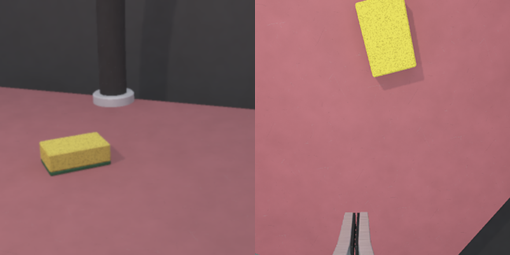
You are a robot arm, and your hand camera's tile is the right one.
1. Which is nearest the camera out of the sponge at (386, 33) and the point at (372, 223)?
The sponge at (386, 33) is closest.
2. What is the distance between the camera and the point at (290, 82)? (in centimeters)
Estimated at 40.5 cm.
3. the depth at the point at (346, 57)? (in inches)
15.8 in.
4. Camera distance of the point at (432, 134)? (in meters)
About 0.452 m from the camera.
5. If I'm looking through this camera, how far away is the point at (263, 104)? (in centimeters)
Maybe 41.2 cm.
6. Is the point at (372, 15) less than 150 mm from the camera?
no
